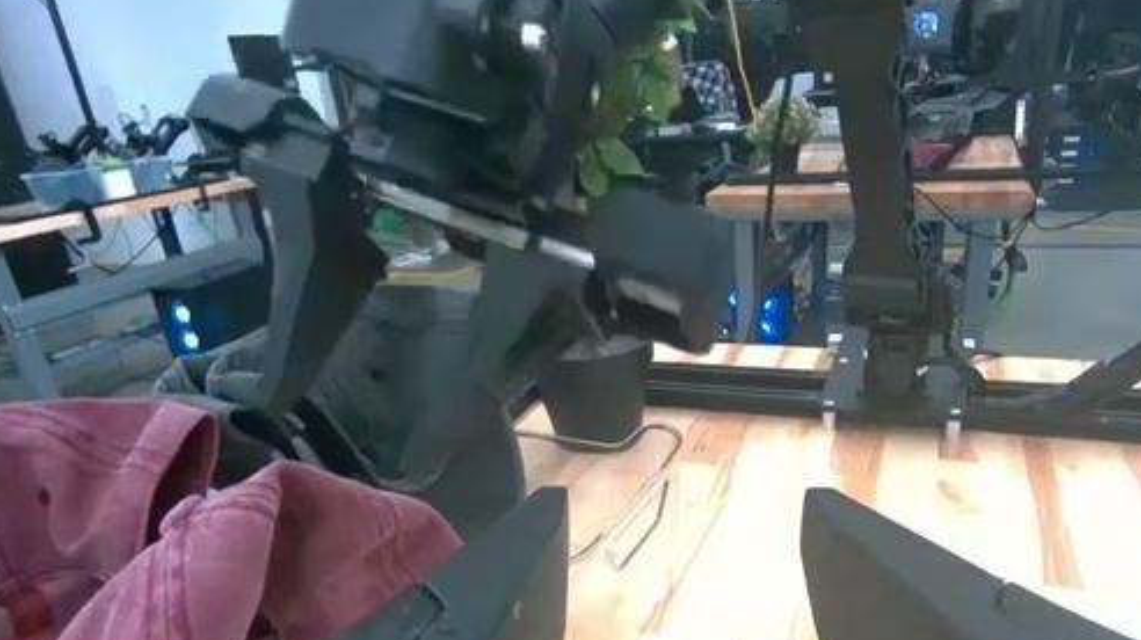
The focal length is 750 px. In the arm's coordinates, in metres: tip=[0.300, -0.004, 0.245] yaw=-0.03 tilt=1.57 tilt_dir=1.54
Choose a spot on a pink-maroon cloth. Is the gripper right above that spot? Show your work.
Pink-maroon cloth: at (68, 560)
Where the gripper would land: below the image
Error right in the image ≈ -0.298 m
Error up in the image ≈ 0.220 m
Image right, in the arm's axes = (cos(yaw), sin(yaw)) = (cos(-0.03), sin(-0.03)) = (1.000, -0.030)
Image up, in the arm's axes = (-sin(yaw), cos(yaw)) = (0.030, 1.000)
Move = error right · image right + error up · image up = -0.298 · (1.000, -0.030) + 0.220 · (0.030, 1.000) = (-0.291, 0.229) m
Target = tip + move = (0.300, -0.004) + (-0.291, 0.229) = (0.009, 0.225) m
Distance to move = √((-0.291)² + 0.229²) = 0.370 m
Lined up (within 0.02 m)? 0.370 ≥ 0.02, so no
